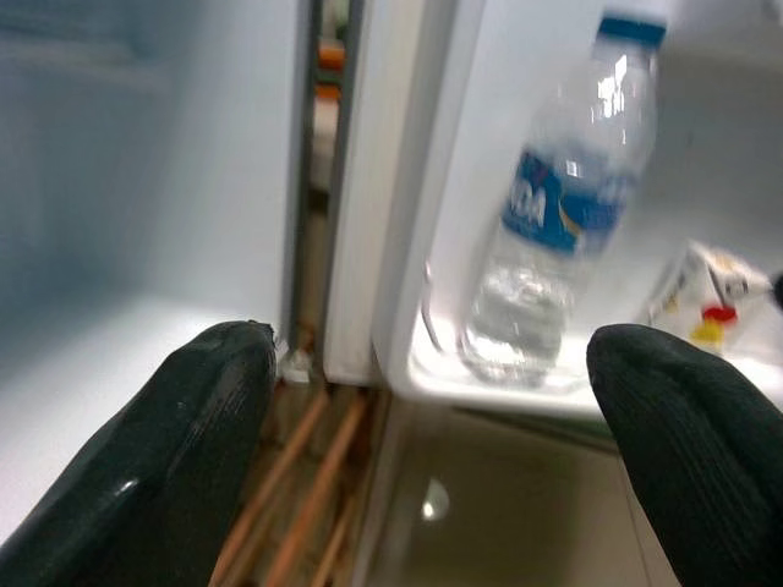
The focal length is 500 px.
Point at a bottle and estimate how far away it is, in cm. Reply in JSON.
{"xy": [591, 141], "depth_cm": 24.1}
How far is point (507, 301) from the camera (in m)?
0.29
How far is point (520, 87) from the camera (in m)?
0.28
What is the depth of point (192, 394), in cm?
6.7
